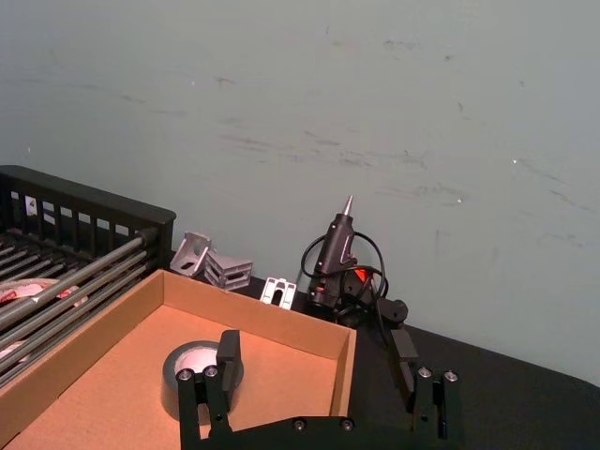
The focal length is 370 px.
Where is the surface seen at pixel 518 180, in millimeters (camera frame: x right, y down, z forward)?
(213, -49, 360)

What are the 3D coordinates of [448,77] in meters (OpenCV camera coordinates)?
(0.139, -0.146, 0.348)

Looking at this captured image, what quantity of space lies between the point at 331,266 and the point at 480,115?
20.6cm

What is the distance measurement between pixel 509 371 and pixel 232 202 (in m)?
0.36

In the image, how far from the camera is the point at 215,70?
403 millimetres

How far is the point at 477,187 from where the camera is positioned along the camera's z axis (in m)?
0.37

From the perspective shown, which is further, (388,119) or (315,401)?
(388,119)

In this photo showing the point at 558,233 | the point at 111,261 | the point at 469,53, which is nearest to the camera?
the point at 111,261

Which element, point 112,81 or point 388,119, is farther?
point 112,81

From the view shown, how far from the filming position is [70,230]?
1.362 feet

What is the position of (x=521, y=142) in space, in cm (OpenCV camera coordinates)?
(20.9, -8.4, 35.0)

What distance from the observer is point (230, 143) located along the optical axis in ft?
1.40

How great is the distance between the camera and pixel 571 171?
0.35 metres

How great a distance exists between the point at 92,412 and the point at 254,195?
264mm

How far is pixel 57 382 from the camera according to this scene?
0.839 feet

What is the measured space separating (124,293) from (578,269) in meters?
0.44

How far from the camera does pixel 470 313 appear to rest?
0.41m

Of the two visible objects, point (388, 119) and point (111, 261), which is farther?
point (388, 119)

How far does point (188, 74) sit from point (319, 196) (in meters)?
0.20

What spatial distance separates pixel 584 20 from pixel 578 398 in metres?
0.35

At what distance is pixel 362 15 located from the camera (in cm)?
35.0

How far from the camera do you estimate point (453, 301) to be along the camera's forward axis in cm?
41.6

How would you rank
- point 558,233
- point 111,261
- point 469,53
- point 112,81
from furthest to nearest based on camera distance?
1. point 112,81
2. point 558,233
3. point 469,53
4. point 111,261
